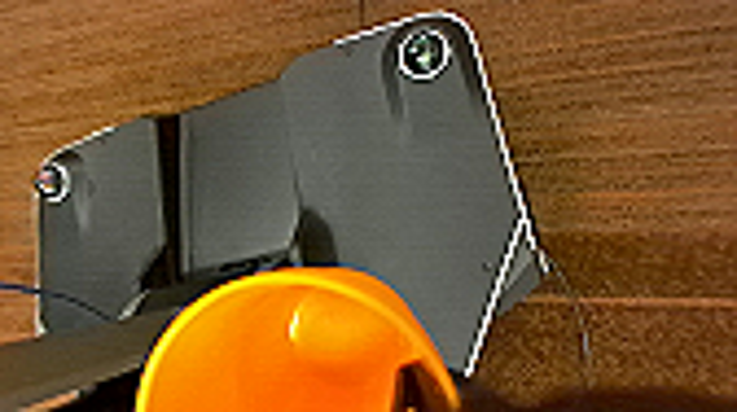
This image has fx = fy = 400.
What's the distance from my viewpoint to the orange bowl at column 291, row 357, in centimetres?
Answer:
15.6
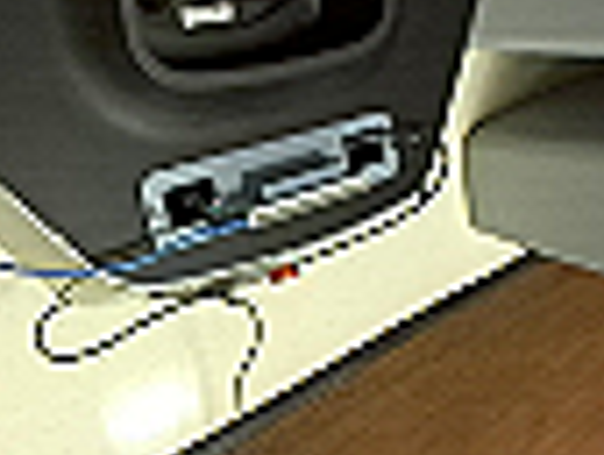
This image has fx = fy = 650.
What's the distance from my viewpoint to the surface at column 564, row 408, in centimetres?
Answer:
152.0
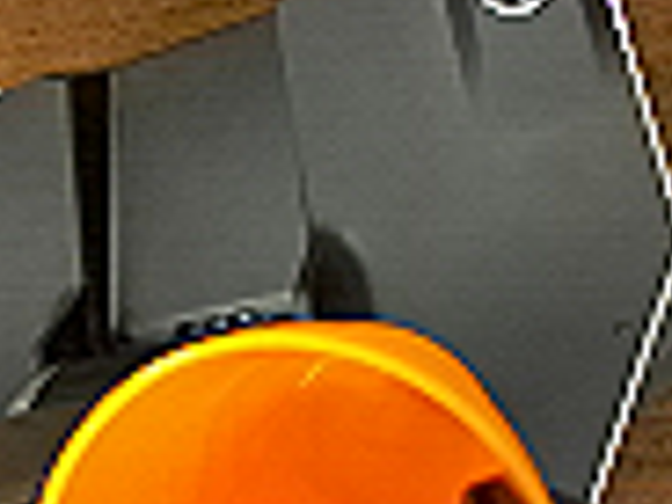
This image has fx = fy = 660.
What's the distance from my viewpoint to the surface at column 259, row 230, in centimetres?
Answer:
50.7
